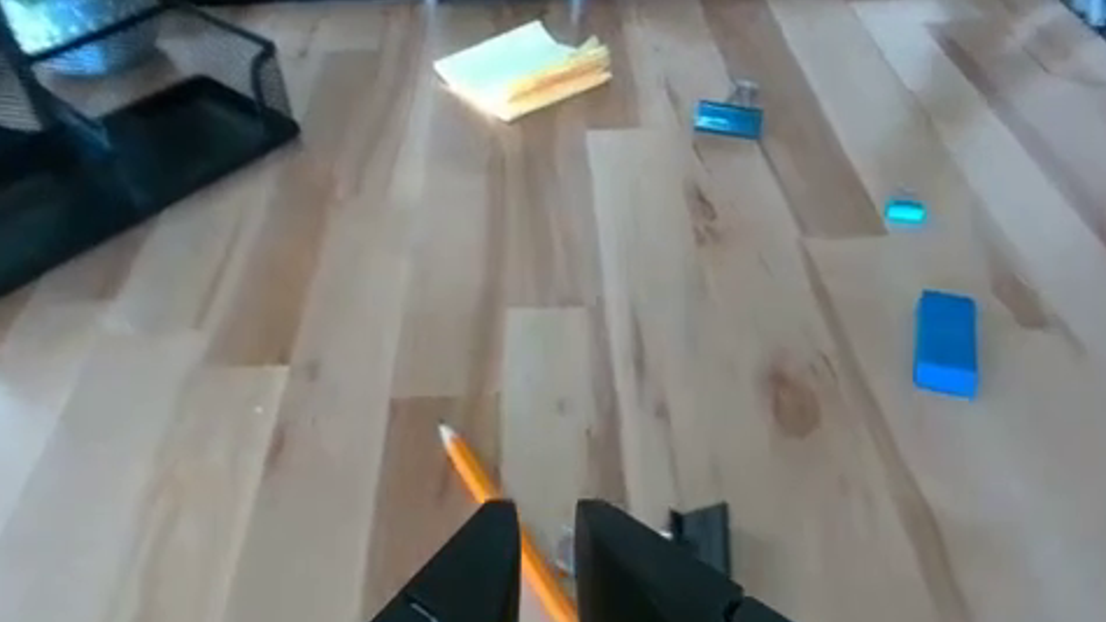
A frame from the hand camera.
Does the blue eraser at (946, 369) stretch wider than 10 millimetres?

Yes

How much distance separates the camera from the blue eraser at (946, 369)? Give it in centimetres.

Approximately 28 centimetres

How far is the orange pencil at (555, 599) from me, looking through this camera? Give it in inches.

Approximately 9 inches

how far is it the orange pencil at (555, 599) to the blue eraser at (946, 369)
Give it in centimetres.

Approximately 17 centimetres

